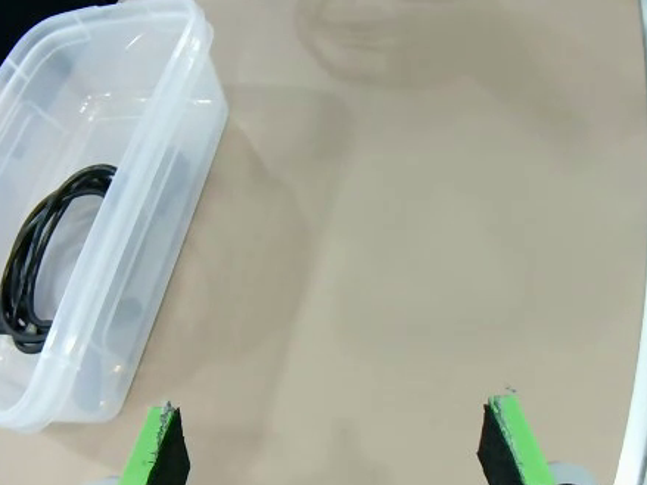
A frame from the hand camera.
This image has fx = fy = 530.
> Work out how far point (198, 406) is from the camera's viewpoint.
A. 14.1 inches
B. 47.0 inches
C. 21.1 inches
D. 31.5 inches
A. 14.1 inches
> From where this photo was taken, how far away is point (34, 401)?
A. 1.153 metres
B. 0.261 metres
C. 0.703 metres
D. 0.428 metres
B. 0.261 metres
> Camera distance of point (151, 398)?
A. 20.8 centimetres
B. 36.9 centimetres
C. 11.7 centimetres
B. 36.9 centimetres
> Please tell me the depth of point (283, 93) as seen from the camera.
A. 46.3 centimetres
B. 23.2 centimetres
A. 46.3 centimetres
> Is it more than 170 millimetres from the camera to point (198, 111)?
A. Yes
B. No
A. Yes
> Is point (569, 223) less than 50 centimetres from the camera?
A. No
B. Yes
B. Yes
